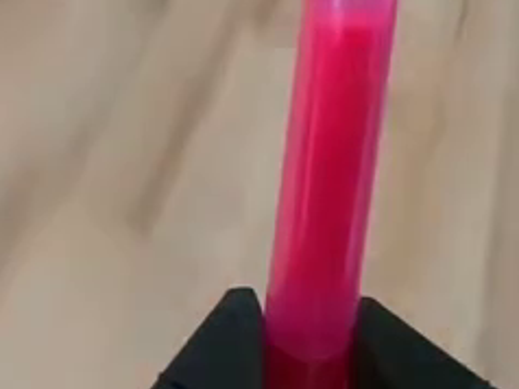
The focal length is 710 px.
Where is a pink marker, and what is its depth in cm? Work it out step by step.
Pixel: (334, 167)
Endpoints: (278, 229), (363, 238)
Span in the image = sqrt((363 - 278)^2 + (238 - 229)^2) = 85 px
True span: about 1.1 cm
Depth = focal length * true span / span in the image = 710 * 1.1 / 85 = 9.2 cm
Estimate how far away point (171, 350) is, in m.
0.301
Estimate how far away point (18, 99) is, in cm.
32.9
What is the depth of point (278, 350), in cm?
9.2
